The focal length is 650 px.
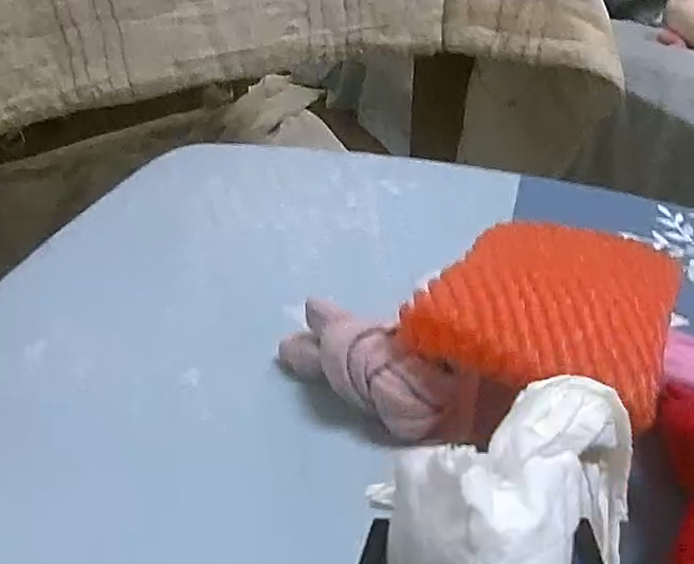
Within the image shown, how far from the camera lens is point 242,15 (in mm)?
540

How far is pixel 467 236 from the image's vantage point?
0.355 meters

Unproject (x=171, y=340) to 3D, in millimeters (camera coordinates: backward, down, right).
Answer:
(-291, 24, -81)

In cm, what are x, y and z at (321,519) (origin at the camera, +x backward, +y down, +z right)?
(-20.5, 7.7, -1.0)

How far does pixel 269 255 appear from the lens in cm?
34.7

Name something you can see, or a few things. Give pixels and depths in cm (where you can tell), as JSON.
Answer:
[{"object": "blue table", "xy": [54, 431], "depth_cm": 24.5}, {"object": "orange foam net", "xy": [541, 314]}, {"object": "pink knotted cloth", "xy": [361, 367], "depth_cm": 22.5}, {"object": "crumpled white tissue", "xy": [498, 537], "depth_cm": 8.4}]

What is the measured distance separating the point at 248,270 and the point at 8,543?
18.2cm

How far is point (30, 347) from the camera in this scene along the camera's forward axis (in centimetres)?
29.2

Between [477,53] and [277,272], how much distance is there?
396mm

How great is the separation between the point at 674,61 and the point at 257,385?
100.2 cm

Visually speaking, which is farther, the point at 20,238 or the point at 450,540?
the point at 20,238

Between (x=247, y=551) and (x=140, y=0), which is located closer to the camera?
(x=247, y=551)

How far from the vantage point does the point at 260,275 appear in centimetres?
33.2

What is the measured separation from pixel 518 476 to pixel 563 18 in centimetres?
58.2

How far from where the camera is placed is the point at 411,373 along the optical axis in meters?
0.223

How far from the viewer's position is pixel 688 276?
326 millimetres

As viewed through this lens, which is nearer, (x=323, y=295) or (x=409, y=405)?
(x=409, y=405)

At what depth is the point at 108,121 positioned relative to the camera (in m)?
2.048
